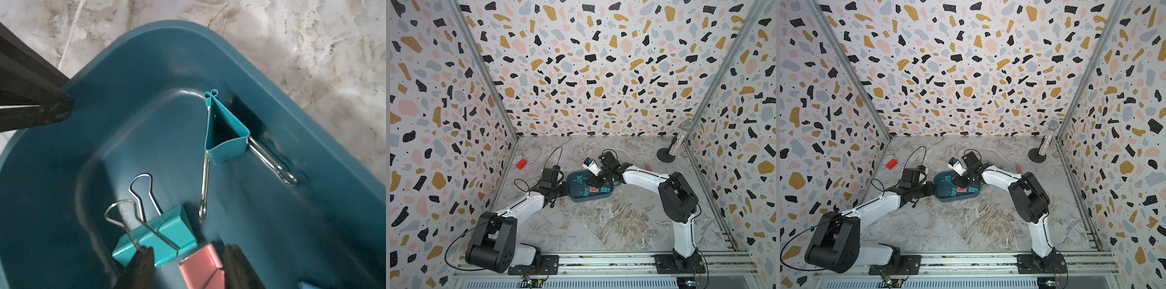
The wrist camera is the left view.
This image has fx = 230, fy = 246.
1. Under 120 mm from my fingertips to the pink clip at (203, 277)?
yes
